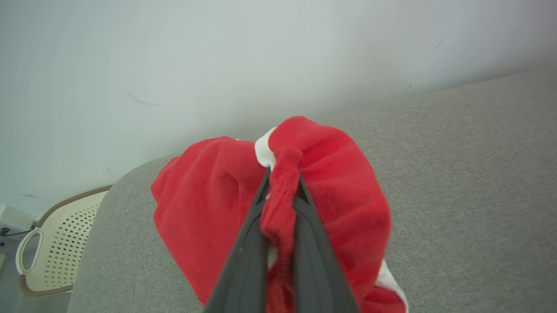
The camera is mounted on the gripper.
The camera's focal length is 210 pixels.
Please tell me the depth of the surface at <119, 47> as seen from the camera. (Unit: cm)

About 29.5 cm.

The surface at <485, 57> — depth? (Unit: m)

Somewhere near 0.412 m.

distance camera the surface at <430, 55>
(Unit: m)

It's 0.391 m away.

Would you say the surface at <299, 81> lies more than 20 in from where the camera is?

no

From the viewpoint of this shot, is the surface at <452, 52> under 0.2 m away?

no

